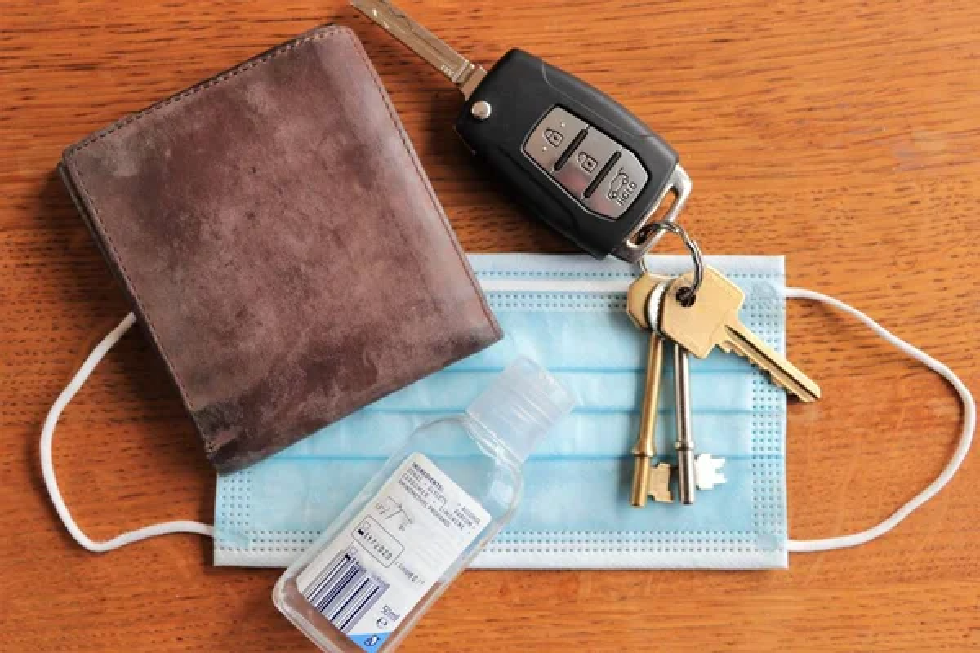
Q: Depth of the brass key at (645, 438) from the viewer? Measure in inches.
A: 17.3
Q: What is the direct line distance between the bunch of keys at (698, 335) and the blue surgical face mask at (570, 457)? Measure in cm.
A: 5.3
